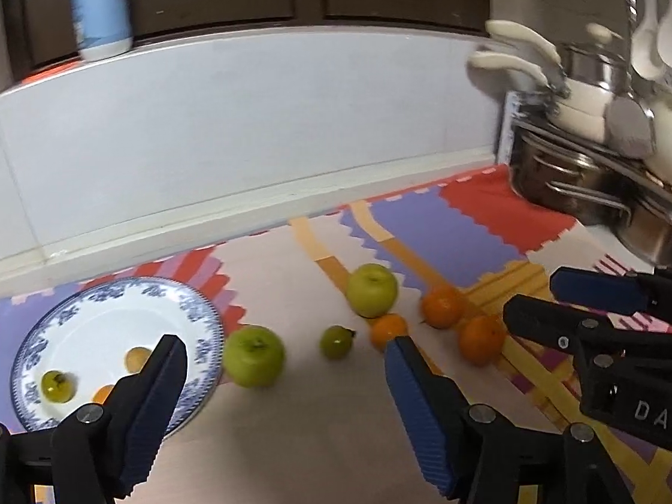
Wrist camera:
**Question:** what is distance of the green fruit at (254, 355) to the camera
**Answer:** Maybe 26.0 centimeters.

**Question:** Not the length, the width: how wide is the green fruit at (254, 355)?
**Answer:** Looks like 4.7 centimeters.

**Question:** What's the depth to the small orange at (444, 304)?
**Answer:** Looks like 30.1 centimeters.

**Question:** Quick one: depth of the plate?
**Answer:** The plate sits about 32.4 centimeters away.

